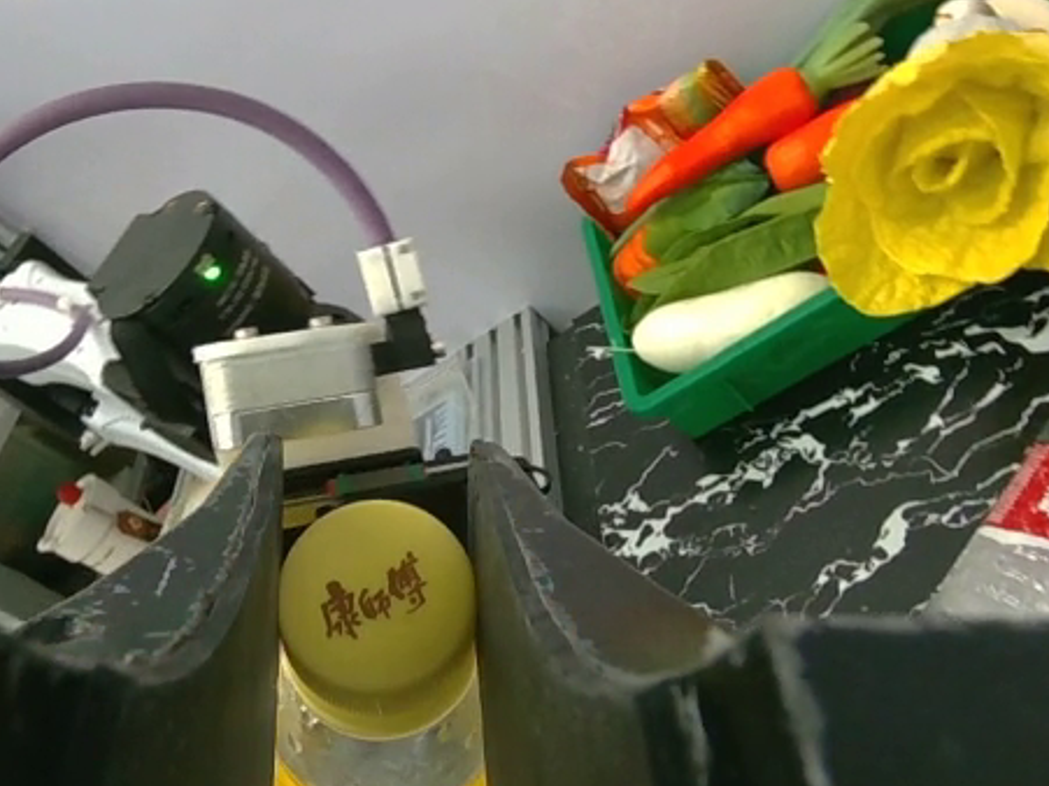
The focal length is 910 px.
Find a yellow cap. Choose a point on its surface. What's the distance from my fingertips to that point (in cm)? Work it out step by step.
Where the fingertips would meet: pixel (389, 461), depth ≈ 14.9 cm
Yellow cap: pixel (377, 577), depth ≈ 12.2 cm
Ahead = object depth - fingertip depth = 12.2 - 14.9 = -2.7 cm
Right of the fingertips ≈ -0.1 cm
Down from the fingertips ≈ 1.2 cm
Total distance = sqrt(ahead^2 + right^2 + down^2) = sqrt((-2.7)^2 + (-0.1)^2 + 1.2^2) = 3.0 cm
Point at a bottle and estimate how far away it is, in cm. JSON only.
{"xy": [340, 698], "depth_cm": 11.9}
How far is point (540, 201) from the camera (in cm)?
79.0
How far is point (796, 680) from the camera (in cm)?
4.0
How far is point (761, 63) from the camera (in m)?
0.697
